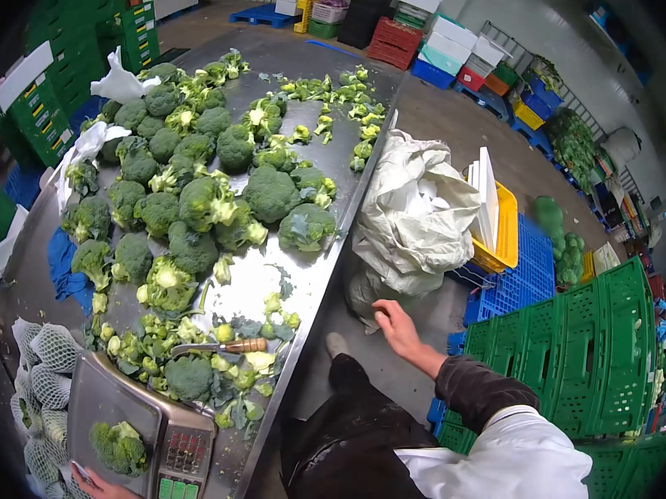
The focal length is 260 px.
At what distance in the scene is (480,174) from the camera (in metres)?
1.112

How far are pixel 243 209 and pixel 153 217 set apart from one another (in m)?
0.207

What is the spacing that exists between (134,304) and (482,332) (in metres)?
1.526

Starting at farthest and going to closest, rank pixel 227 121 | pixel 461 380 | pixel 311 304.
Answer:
pixel 227 121 > pixel 311 304 > pixel 461 380

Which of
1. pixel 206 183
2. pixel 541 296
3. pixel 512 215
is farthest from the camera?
pixel 541 296

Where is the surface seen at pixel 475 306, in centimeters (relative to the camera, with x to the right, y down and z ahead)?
(95.7, 38.9, 150.1)

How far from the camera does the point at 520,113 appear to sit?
277.7 centimetres

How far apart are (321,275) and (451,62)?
3254mm

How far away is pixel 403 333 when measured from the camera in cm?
46.8

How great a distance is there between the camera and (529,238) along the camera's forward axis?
181.0 centimetres

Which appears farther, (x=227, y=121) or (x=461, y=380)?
(x=227, y=121)

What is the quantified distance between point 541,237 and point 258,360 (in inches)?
103.26

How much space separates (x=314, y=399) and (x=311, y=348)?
0.308 m

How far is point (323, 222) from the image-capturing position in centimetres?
54.6

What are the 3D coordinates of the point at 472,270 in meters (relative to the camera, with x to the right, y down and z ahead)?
(0.804, 0.120, 1.314)

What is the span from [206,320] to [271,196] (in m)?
0.304

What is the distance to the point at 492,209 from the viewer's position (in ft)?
5.061

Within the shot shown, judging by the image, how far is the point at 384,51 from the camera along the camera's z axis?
257.9 cm

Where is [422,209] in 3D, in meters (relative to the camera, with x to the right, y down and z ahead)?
(0.373, -0.167, 1.016)

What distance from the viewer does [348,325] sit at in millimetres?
1373

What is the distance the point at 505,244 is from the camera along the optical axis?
53.09 inches

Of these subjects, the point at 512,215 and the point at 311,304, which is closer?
the point at 311,304

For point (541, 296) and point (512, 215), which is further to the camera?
point (541, 296)
